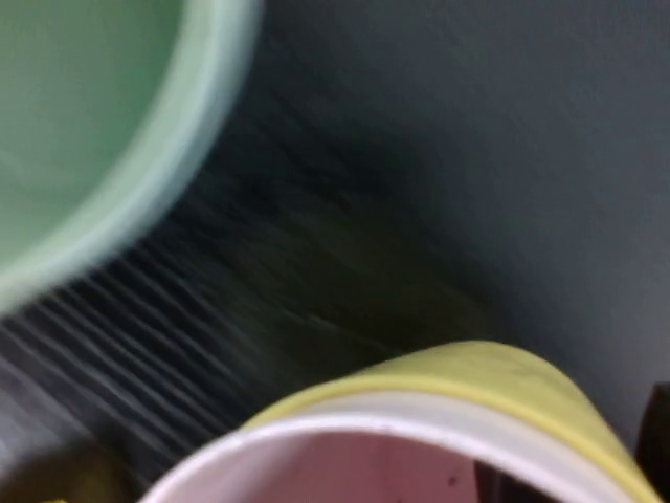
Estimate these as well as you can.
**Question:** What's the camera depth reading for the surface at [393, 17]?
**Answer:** 17.5 centimetres.

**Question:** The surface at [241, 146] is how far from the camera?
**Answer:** 17.6 centimetres.

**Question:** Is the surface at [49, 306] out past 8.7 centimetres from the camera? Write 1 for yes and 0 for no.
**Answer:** 1

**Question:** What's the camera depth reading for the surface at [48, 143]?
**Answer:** 17.0 centimetres.

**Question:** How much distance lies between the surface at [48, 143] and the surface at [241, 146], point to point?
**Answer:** 5.1 centimetres.

